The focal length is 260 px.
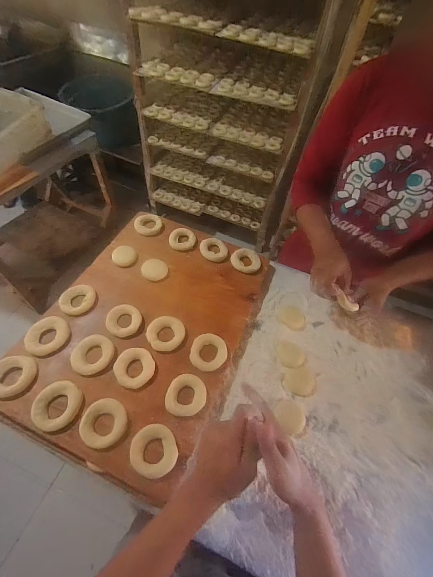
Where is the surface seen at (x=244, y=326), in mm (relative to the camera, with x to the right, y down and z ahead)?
(69, 94, 639)

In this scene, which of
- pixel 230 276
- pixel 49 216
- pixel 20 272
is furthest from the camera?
pixel 49 216

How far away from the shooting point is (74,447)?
18.33 inches

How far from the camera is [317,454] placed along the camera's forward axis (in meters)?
0.51

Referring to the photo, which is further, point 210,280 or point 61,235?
point 61,235

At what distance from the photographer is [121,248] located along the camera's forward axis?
70.8 centimetres

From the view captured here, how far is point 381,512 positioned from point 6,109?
6.608 ft

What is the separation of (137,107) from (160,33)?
1.197 ft

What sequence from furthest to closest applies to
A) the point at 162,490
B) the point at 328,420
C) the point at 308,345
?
the point at 308,345 → the point at 328,420 → the point at 162,490

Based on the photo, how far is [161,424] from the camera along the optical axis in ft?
1.58

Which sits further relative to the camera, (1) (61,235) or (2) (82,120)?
(1) (61,235)

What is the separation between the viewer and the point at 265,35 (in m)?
1.10

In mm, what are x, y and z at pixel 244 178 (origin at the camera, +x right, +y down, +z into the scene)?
(177, -699, 1642)

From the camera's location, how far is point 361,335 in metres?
0.65

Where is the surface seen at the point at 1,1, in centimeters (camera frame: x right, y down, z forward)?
(-136.4, -182.5, 163.7)

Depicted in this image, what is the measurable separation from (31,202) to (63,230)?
0.45m

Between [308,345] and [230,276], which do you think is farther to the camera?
[230,276]

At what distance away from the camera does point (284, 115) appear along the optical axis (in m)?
1.53

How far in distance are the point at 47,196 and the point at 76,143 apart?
2.305ft

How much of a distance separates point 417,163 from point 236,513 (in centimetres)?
76.3

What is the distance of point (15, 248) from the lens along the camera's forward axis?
1.67m

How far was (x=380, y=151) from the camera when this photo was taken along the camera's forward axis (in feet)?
1.86

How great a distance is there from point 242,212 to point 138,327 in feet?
4.89
